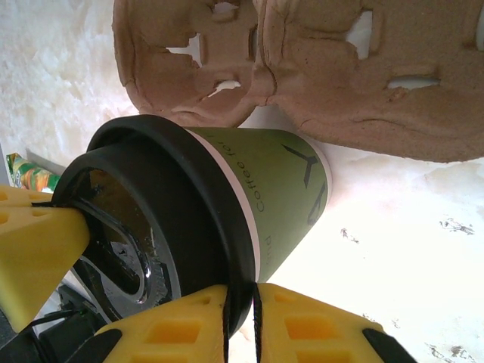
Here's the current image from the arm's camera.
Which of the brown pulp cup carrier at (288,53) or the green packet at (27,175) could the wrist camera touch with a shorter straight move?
The brown pulp cup carrier.
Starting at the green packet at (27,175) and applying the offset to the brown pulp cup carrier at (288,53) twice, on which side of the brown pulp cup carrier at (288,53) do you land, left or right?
Right.
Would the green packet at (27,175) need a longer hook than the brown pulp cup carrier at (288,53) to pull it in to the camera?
Yes.
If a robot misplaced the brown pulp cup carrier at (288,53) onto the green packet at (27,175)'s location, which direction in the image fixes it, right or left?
Right.
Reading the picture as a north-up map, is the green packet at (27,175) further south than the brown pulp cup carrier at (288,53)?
Yes.
